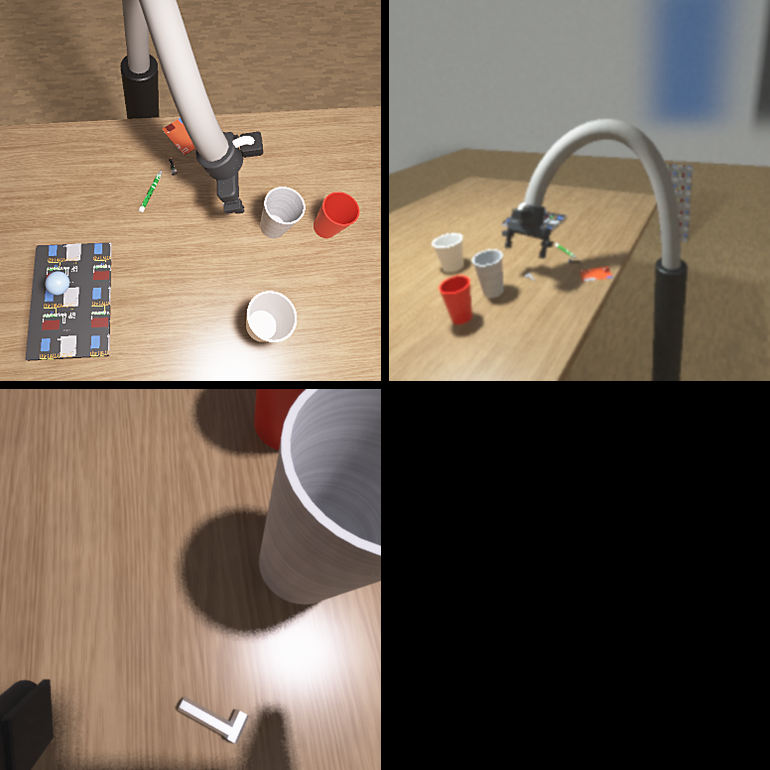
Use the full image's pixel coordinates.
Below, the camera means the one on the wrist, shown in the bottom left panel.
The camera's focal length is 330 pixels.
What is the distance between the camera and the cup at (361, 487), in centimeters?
16.4 centimeters.
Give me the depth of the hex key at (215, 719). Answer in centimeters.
17.5 centimeters.
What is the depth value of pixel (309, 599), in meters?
0.180 meters.
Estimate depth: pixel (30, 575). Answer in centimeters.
21.0 centimeters.
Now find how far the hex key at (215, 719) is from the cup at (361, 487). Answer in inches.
5.6 inches.
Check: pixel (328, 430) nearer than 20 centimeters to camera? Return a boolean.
True
